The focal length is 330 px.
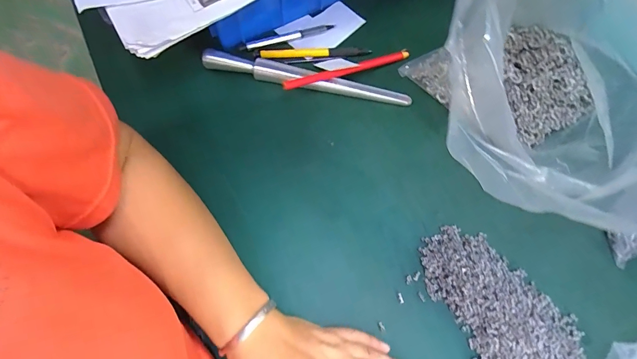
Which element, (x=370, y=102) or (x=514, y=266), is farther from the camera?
(x=370, y=102)

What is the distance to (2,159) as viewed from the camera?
16.4cm

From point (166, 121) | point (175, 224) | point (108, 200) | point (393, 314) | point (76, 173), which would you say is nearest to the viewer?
point (76, 173)

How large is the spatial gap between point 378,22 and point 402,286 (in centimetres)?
32.7

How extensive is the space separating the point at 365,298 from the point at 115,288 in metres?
0.214

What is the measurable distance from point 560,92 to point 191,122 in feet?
1.377

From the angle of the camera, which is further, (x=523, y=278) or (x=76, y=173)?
(x=523, y=278)

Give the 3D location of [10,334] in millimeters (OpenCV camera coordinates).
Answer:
(-132, 66, 143)

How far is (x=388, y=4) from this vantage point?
0.437m

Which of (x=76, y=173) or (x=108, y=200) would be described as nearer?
(x=76, y=173)

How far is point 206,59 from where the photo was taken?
15.19 inches

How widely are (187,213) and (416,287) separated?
0.740 ft

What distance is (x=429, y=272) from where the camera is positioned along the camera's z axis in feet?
1.087

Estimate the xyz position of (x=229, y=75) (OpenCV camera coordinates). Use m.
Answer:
(-0.106, -0.124, 0.398)

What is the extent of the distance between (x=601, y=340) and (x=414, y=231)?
200 millimetres

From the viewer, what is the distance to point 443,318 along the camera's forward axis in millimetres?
318

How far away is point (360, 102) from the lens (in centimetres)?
39.3

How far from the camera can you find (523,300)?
31.9 cm

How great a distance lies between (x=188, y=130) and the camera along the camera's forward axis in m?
0.364

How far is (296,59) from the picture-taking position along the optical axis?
406 millimetres

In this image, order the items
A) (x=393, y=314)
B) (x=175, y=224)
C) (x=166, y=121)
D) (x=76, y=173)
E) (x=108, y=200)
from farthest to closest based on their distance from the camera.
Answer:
(x=166, y=121) → (x=393, y=314) → (x=175, y=224) → (x=108, y=200) → (x=76, y=173)

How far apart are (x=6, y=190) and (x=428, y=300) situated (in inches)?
12.76

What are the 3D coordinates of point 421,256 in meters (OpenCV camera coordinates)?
(0.105, 0.078, 0.338)
